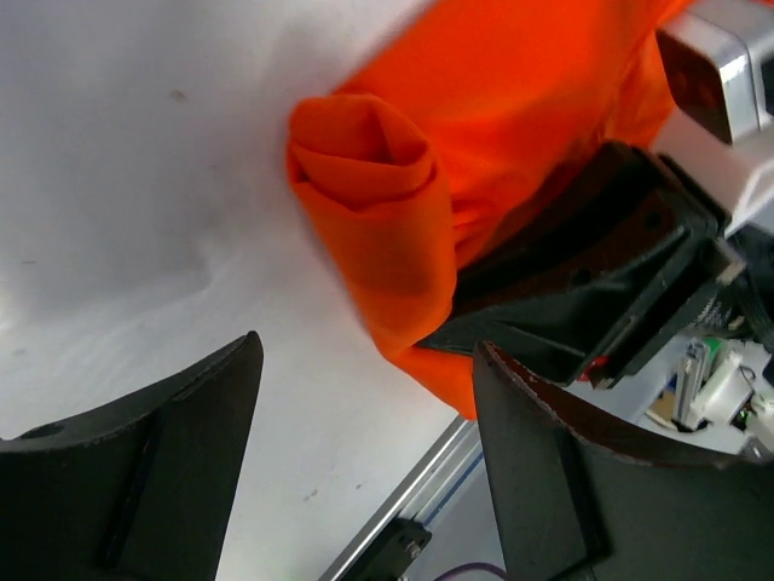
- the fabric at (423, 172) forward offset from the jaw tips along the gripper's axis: 1.9in
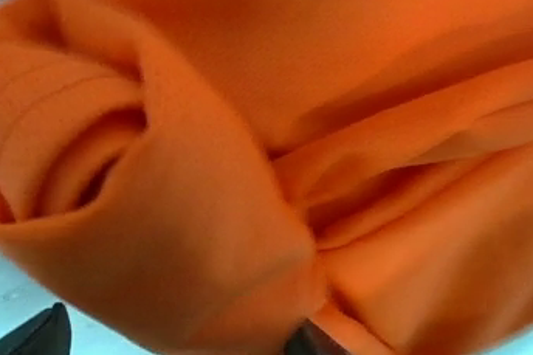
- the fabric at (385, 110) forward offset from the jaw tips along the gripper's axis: 1.5in
